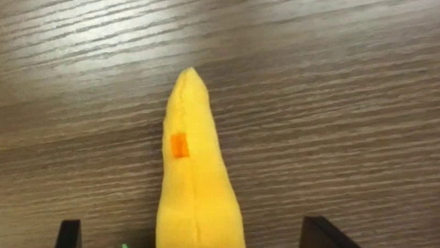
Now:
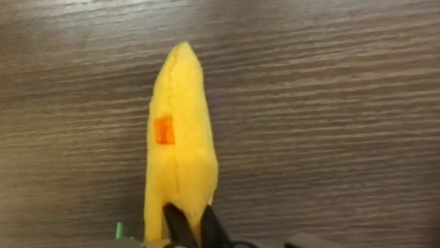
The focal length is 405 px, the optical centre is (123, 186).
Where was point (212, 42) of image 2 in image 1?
[218, 108]
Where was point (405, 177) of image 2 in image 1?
[412, 221]
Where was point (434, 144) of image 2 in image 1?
[435, 189]
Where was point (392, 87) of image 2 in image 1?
[389, 139]
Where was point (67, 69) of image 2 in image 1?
[85, 138]
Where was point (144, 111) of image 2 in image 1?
[159, 172]
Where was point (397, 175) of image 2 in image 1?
[405, 220]
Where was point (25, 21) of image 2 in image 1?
[46, 98]
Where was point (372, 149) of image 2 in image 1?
[377, 196]
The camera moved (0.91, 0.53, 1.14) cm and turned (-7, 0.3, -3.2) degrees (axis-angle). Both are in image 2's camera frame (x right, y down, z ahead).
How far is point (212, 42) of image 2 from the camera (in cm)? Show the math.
Same point in image 1: (218, 108)
Lens distortion: small
With the camera's turn undone = (218, 108) rotated by (7, -0.3, 3.2) degrees = (224, 61)
Disparity in y = 61 - 42 = 19 px
Pixels from centre = 61 - 186 = -125 px
Depth = (focal length * move down - pixels from centre * move ahead) / disparity = (405 * 0.53 - (-125) * 1.14) / 19 = (214.65 - (-142.5)) / 19 = 357.15 / 19 = 18.8 cm
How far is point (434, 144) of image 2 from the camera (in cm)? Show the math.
Same point in image 1: (435, 189)
Lens distortion: small
With the camera's turn undone = (435, 189) rotated by (7, -0.3, 3.2) degrees = (434, 157)
Disparity in y = 157 - 144 = 13 px
Pixels from centre = 157 - 186 = -29 px
Depth = (focal length * move down - pixels from centre * move ahead) / disparity = (405 * 0.53 - (-29) * 1.14) / 13 = (214.65 - (-33.06)) / 13 = 247.71 / 13 = 19.1 cm
